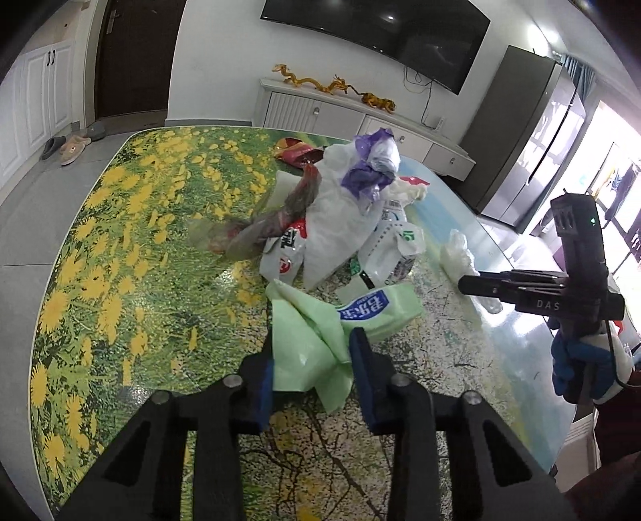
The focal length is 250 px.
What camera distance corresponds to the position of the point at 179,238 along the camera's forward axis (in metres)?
0.169

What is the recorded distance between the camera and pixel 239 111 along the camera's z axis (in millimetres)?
1314

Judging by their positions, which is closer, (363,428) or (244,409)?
(244,409)

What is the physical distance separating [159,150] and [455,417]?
0.368 meters

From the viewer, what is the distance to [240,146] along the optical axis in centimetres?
29.1

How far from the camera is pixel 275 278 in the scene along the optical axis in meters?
0.159

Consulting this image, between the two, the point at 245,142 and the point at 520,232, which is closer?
the point at 245,142

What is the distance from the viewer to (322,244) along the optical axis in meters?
0.172

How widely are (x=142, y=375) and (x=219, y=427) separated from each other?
85 millimetres

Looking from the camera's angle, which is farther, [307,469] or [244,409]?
[307,469]

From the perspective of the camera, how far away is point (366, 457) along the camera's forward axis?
107 mm

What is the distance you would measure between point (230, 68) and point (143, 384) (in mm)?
1660

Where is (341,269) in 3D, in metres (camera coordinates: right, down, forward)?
(0.019, -0.001, 0.196)

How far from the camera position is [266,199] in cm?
21.5

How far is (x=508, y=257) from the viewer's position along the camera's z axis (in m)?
1.532

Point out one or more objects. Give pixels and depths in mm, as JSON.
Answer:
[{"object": "table", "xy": [119, 240], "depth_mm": 149}]

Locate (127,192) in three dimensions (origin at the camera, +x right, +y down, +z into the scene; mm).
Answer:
(-188, -77, 182)

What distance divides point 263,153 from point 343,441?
1.037 ft
